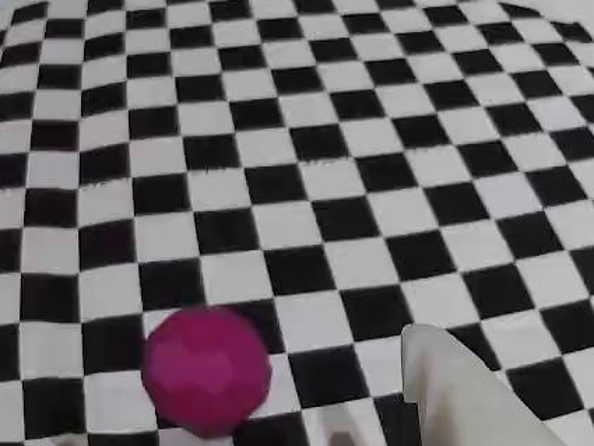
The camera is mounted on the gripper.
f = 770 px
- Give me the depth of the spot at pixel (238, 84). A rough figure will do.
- 31 cm.
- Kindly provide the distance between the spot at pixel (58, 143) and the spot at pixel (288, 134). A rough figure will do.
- 9 cm.
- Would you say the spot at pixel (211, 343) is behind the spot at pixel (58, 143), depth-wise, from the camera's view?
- Nope.
